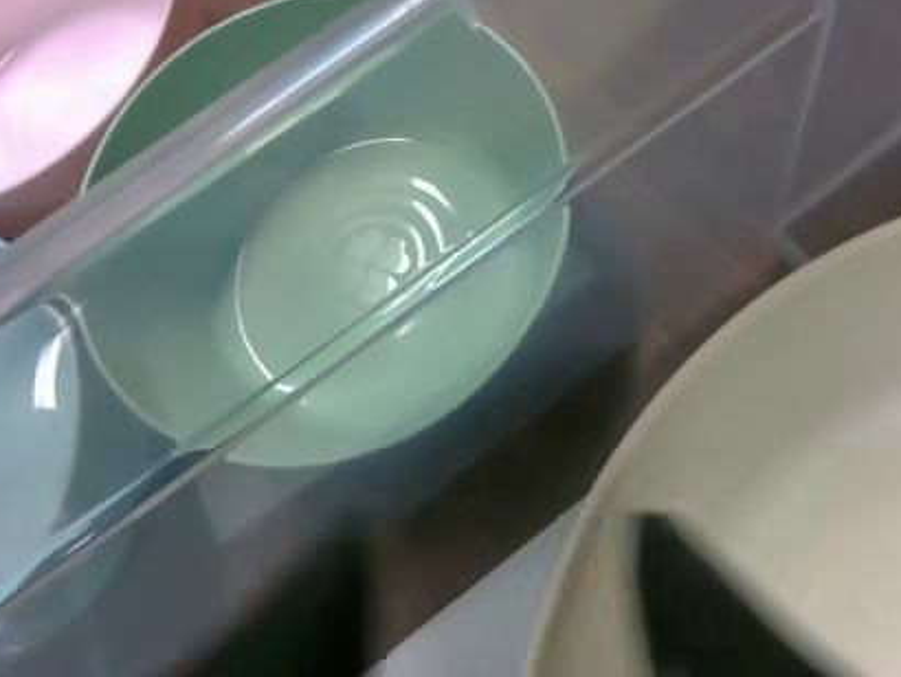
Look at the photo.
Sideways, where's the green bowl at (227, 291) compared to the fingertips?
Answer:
8.6 centimeters left.
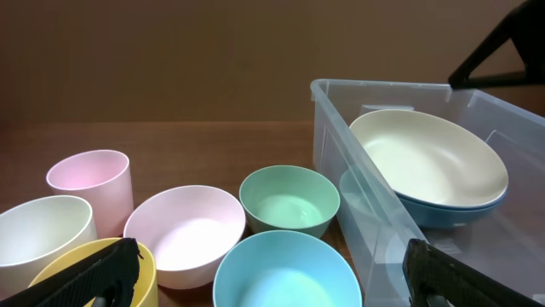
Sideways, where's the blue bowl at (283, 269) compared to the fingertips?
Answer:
1.0 centimeters right.
